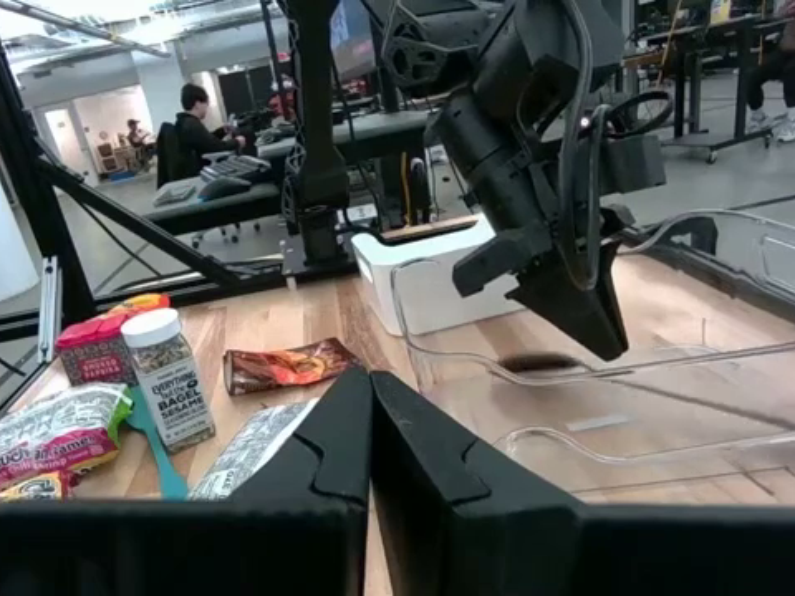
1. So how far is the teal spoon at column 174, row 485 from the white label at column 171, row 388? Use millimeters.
about 74 millimeters
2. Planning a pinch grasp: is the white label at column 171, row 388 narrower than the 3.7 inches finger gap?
yes
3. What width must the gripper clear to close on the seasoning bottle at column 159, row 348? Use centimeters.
about 4.6 centimeters
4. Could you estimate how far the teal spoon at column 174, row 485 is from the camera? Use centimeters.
about 39.4 centimeters
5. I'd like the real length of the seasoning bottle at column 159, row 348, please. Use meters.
about 0.113 meters
